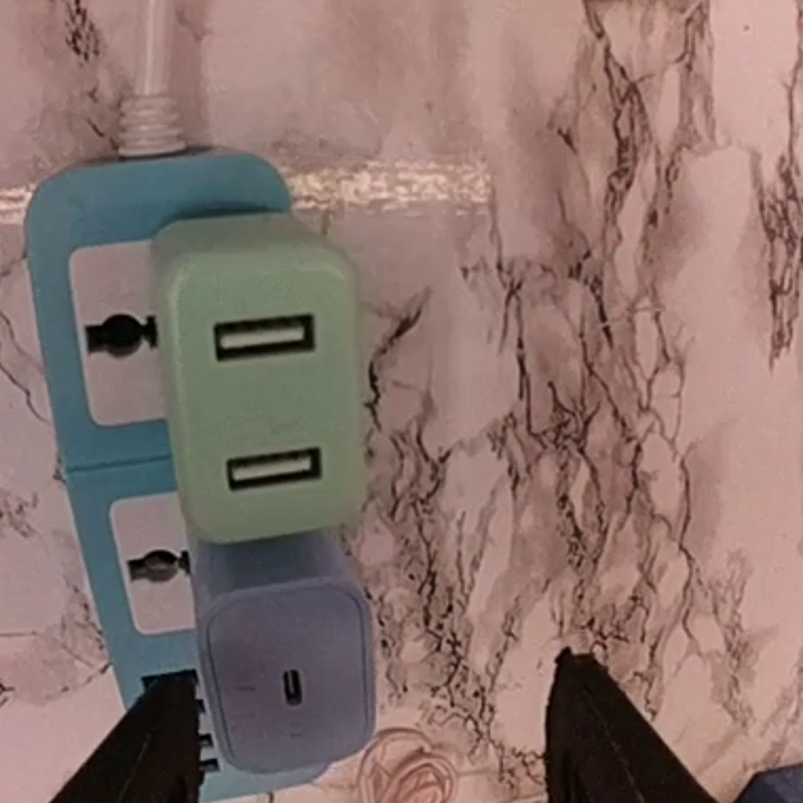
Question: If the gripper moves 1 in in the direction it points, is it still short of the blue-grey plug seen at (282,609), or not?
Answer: no

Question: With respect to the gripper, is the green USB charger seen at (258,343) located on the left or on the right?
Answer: left

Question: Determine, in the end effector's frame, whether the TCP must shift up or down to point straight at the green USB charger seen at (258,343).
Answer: up

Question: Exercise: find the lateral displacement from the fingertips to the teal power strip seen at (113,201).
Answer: 4.3 cm to the left

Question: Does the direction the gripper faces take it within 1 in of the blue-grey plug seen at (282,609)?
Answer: yes

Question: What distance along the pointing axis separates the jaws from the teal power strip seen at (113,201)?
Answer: 5.8 cm

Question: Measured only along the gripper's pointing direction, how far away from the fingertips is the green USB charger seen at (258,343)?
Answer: 1.8 cm

